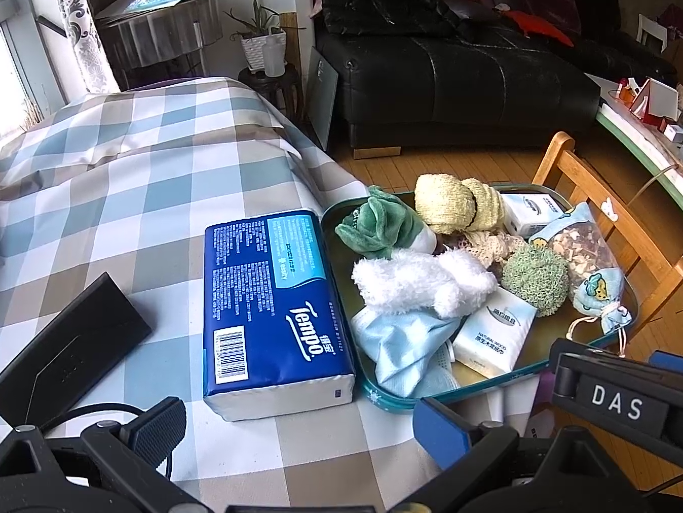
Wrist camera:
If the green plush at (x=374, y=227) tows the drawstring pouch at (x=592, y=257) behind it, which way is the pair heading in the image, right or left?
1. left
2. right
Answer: 1.
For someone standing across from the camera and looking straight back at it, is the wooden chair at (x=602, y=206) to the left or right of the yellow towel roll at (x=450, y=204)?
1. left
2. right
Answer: 1.
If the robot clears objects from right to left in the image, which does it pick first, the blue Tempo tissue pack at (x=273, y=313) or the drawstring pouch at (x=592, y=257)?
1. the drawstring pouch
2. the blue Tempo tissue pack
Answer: 1.
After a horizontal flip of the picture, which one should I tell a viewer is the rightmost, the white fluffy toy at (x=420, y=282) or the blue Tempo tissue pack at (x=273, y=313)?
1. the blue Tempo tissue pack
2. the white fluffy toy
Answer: 1.
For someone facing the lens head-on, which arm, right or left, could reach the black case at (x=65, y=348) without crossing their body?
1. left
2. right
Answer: 2.
